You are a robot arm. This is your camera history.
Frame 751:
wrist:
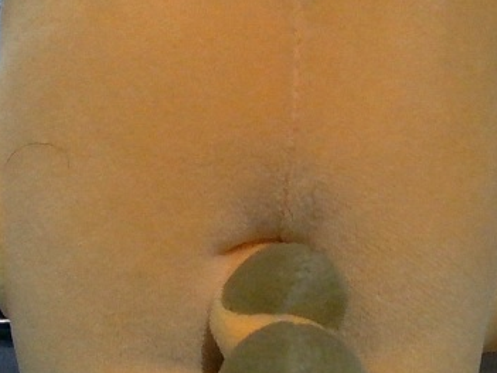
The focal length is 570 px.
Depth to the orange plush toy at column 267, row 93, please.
8.6 cm

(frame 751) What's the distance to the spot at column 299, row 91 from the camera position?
8.6 cm

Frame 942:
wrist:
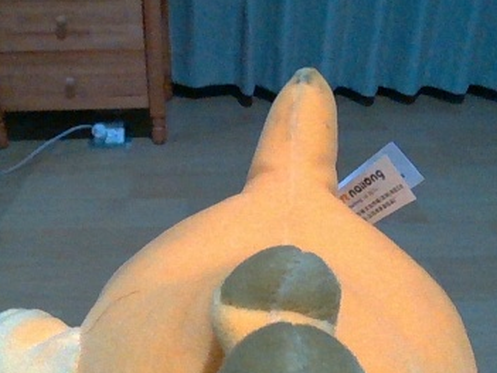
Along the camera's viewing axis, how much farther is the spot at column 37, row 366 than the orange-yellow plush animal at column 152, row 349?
3.1 cm

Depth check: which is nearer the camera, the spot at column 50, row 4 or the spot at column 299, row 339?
the spot at column 299, row 339

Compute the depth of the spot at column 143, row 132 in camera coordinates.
153.0 cm

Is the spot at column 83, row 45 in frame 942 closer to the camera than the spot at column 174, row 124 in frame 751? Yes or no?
no

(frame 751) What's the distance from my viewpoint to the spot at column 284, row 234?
9.0 cm

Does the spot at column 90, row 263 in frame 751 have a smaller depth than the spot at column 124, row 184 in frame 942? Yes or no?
yes

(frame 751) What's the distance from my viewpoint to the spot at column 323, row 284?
7.6 cm

